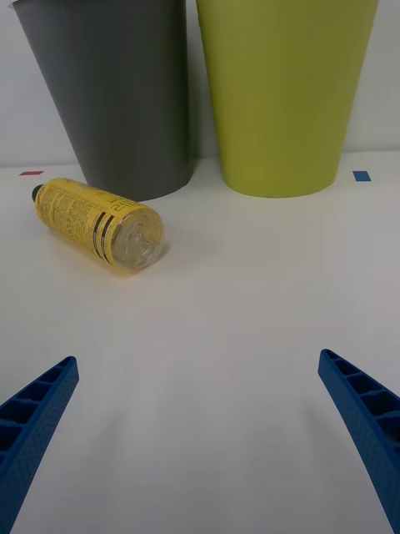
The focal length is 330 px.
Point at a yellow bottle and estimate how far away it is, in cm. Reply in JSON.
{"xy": [116, 230], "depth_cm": 27.7}
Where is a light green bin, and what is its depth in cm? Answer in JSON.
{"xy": [283, 95], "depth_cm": 34.0}
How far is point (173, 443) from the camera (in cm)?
18.2
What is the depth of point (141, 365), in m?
0.228
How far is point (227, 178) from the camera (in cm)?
45.1
